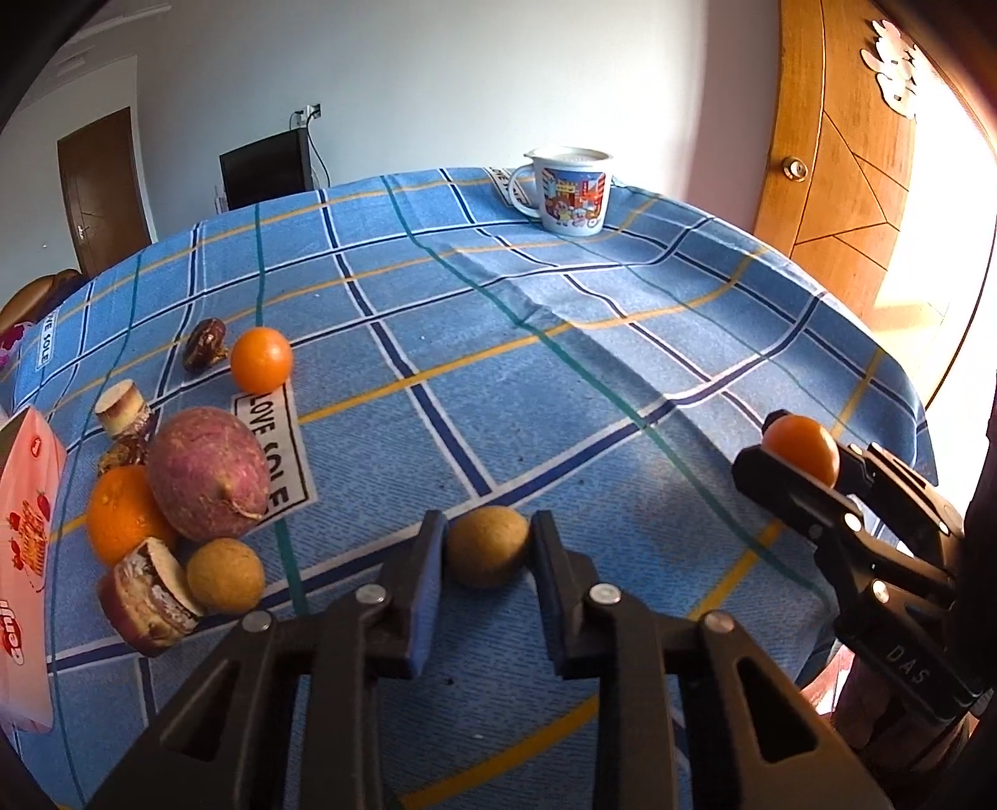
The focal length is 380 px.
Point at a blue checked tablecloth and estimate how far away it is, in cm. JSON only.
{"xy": [561, 349], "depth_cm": 20.5}
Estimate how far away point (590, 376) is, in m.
0.189
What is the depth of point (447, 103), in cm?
93.8
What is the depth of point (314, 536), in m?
0.124
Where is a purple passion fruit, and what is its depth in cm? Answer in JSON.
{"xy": [209, 474], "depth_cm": 9.4}
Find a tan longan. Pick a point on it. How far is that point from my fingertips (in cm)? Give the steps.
Where the fingertips would meet: pixel (487, 525), depth ~ 13.1 cm
Tan longan: pixel (488, 546), depth ~ 10.5 cm
Forward = object depth - fingertip depth = 10.5 - 13.1 = -2.6 cm
Right of the fingertips ~ 0.0 cm
Down from the fingertips ~ -0.1 cm
Total distance = sqrt(forward**2 + right**2 + down**2) = sqrt((-2.6)**2 + 0.0**2 + (-0.1)**2) = 2.6 cm
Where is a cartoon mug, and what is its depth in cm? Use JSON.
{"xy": [571, 190], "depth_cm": 34.6}
